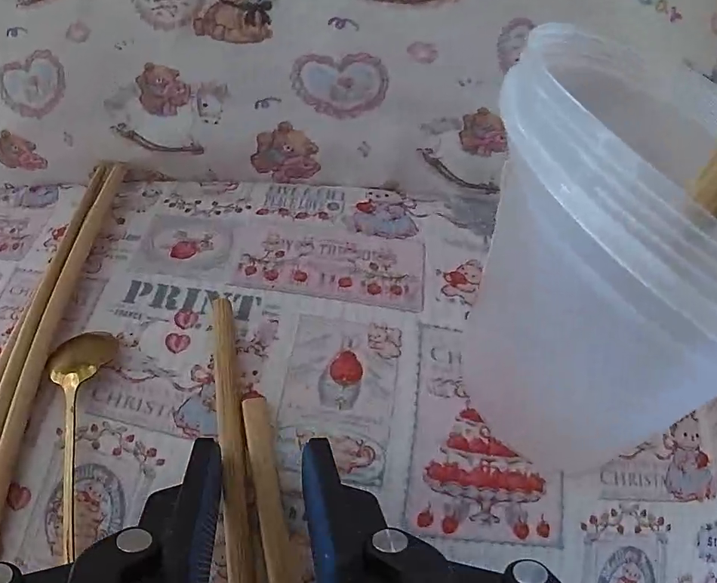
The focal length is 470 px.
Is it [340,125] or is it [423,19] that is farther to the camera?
[340,125]

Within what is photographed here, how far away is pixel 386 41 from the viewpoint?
0.15 metres

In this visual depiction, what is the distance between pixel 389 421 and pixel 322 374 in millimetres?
27

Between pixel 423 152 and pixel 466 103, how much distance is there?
3.0 cm

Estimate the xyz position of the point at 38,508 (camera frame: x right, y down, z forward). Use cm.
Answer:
(-9.8, 6.8, 10.8)

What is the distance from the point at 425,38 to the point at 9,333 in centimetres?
19.6

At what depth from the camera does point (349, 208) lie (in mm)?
198

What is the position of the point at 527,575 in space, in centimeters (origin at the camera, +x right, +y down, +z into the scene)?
(3.4, 4.9, 6.9)

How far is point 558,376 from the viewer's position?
4.07 inches

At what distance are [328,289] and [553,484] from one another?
0.343 feet

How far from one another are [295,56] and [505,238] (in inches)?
4.06

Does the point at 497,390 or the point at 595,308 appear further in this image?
the point at 497,390

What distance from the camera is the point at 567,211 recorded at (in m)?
0.07

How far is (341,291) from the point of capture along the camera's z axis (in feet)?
0.56

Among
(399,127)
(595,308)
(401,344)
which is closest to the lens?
(595,308)

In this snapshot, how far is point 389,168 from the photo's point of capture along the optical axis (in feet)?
0.65

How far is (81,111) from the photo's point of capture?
164 mm

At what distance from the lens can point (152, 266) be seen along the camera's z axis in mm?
172

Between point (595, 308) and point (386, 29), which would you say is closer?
point (595, 308)

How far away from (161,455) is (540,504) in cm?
12.0

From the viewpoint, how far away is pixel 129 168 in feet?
0.63

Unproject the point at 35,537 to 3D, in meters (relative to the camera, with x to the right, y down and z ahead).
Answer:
(-0.096, 0.076, 0.102)

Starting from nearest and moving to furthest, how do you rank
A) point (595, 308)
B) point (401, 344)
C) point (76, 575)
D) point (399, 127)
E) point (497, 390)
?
point (76, 575), point (595, 308), point (497, 390), point (401, 344), point (399, 127)
